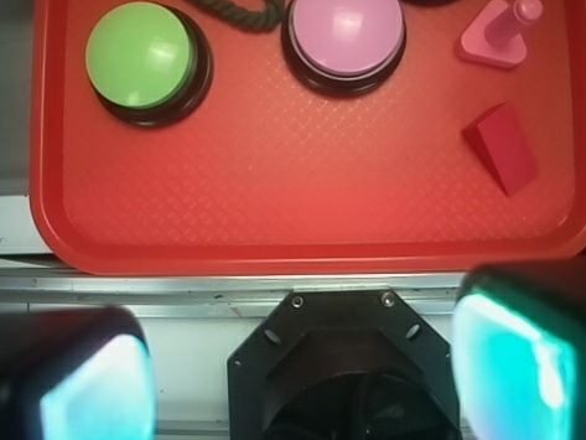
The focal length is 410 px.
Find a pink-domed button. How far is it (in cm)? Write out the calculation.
Pixel: (345, 26)
Opposite edges: (288, 24), (404, 24)
Size in the image = 404 - 288 = 116 px
Real size ≈ 7.3 cm
Distance from the camera = focal length * real size / size in the image = 410 * 7.3 / 116 = 25.8 cm
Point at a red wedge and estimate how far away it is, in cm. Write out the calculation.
Pixel: (503, 145)
Opposite edges: (483, 165), (524, 135)
Size in the image = sqrt((524 - 483)^2 + (165 - 135)^2) = 51 px
Real size ≈ 3.6 cm
Distance from the camera = focal length * real size / size in the image = 410 * 3.6 / 51 = 28.9 cm
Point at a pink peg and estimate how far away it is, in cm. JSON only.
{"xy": [501, 35], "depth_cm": 26.6}
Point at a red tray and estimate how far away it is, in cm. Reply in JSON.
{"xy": [301, 203], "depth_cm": 28.4}
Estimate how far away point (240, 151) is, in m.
0.284
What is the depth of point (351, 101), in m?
0.286
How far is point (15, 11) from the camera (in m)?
0.298
